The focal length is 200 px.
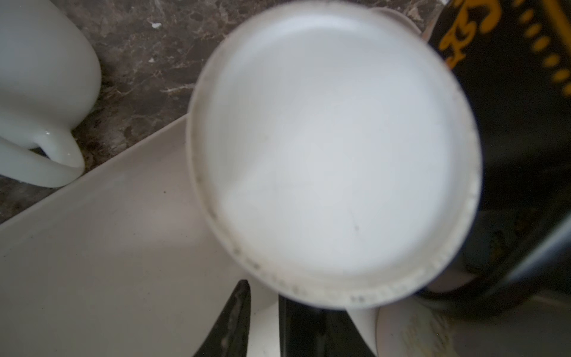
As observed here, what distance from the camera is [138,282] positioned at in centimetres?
12.3

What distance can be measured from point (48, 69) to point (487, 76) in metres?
0.20

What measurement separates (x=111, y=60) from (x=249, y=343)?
0.21 meters

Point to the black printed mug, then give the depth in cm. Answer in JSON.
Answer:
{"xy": [509, 93], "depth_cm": 5.9}

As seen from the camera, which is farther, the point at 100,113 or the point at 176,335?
the point at 100,113

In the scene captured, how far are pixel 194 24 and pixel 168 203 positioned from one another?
0.460 feet

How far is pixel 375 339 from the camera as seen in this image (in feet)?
0.43

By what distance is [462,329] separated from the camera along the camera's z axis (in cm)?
8.5

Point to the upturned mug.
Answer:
(334, 155)

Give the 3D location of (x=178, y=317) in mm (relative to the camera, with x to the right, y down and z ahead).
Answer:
(-64, 79, 122)

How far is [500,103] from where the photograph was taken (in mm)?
61

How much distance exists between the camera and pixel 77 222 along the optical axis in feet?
0.41

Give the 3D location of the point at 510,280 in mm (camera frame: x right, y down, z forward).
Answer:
(77, 32, 68)

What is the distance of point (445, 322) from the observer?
9.2 centimetres

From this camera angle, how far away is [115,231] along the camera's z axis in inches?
5.00

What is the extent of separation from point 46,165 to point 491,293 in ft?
0.66

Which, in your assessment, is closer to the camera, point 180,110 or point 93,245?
point 93,245

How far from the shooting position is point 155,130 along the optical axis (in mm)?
146
